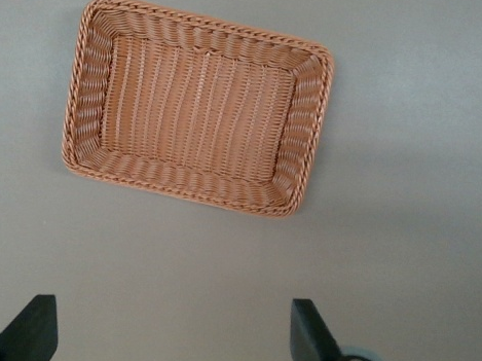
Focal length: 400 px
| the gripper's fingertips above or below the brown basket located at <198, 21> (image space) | below |
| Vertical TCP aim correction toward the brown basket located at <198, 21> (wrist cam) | up |
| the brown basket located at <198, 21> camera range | 52.8 cm |
